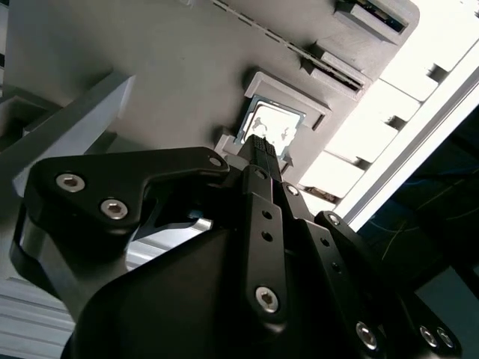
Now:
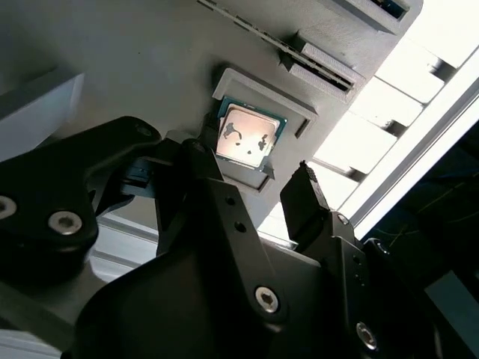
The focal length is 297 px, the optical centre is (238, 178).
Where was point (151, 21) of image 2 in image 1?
[195, 32]
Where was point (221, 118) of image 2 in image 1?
[251, 113]
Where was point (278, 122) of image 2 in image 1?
[298, 117]
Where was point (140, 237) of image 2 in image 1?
hidden
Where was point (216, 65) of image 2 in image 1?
[248, 68]
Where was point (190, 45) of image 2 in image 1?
[226, 53]
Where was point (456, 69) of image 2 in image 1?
[448, 72]
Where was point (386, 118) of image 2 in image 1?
[389, 114]
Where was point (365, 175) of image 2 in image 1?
[370, 164]
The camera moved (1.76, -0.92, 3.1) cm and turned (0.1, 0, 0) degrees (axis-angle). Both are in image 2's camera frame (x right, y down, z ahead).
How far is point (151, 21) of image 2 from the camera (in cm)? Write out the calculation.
Match in image 1: (195, 32)
Lens distortion: small
Without the rotation = (195, 32) rotated by (-0.1, 0, 0) degrees = (195, 33)
Shift in x = 195 - 151 = 44 px
Pixels from centre = 195 - 238 = -43 px
Depth = (focal length · move right - pixels from centre · move ahead) / shift = (297 · 1.76 - (-43) · 3.1) / 44 = (522.72 - (-133.3)) / 44 = 656.02 / 44 = 14.9 cm
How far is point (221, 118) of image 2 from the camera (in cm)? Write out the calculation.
Match in image 1: (251, 113)
Lens distortion: small
Without the rotation = (251, 113) rotated by (-0.1, 0, 0) degrees = (251, 114)
Shift in x = 251 - 221 = 30 px
Pixels from centre = 251 - 238 = 13 px
Depth = (focal length · move right - pixels from centre · move ahead) / shift = (297 · 1.76 - 13 · 3.1) / 30 = (522.72 - 40.3) / 30 = 482.42 / 30 = 16.1 cm
